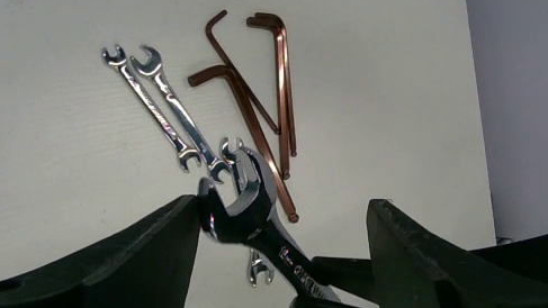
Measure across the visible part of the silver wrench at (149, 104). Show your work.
Real span ~ 10.2 cm
Edges: (114, 55), (189, 159)
Span in the image = sqrt((189 - 114)**2 + (159 - 55)**2) = 128 px
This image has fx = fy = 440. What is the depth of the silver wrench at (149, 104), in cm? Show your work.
Depth = focal length * real span / span in the image = 440 * 10.2 / 128 = 35.1 cm
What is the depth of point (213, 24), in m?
0.392
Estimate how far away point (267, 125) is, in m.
0.434
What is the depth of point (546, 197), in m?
0.710
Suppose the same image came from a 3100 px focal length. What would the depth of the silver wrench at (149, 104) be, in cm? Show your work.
Depth = focal length * real span / span in the image = 3100 * 10.2 / 128 = 247.0 cm
